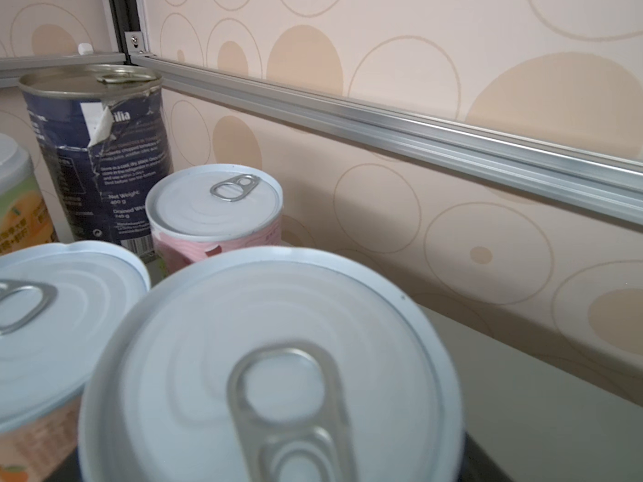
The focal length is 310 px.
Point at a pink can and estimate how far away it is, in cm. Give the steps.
Location: (214, 206)
Edges: (151, 228), (282, 194)
Size in pixels = sqrt((282 - 151)^2 + (228 - 194)^2) = 135 px
Physical size ≈ 7.2 cm
Distance = focal length * physical size / size in pixels = 310 * 7.2 / 135 = 16.5 cm
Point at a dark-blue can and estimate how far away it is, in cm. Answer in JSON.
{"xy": [95, 104], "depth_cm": 15.5}
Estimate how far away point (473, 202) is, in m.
0.281
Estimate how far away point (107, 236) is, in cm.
19.5
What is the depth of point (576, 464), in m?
0.129
